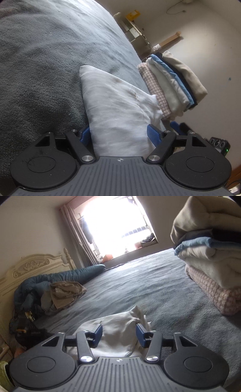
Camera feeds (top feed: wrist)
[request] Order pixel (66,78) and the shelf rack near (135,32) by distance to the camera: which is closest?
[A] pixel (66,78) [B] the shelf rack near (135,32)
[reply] [A] pixel (66,78)
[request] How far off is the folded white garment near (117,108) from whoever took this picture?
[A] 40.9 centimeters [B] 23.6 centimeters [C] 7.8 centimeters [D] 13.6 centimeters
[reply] [D] 13.6 centimeters
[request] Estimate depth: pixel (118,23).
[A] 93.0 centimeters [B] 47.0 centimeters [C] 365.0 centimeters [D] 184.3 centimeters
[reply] [D] 184.3 centimeters
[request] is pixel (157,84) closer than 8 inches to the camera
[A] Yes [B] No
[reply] [B] No
